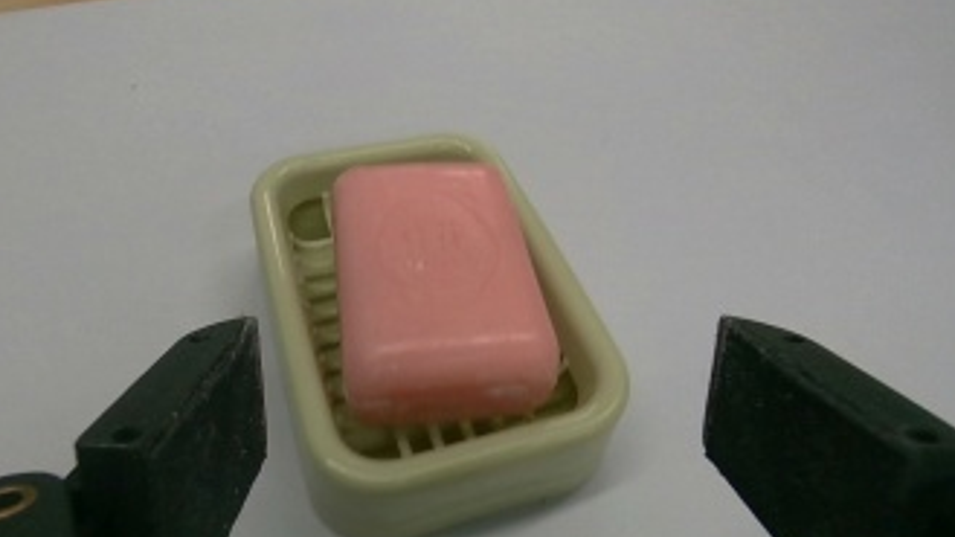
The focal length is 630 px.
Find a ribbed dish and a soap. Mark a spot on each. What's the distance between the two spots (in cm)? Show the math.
Ribbed dish: at (457, 486), depth ≈ 15.0 cm
Soap: at (442, 288), depth ≈ 16.1 cm
Gap in the image plane ≈ 4.8 cm
Depth gap = 16.1 - 15.0 = 1.1 cm
Total distance = √(gap in the image plane² + depth gap²) = √(4.8² + 1.1²) = 4.9 cm
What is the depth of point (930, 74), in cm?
32.2
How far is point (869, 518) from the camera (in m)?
0.070
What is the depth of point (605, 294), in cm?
22.1
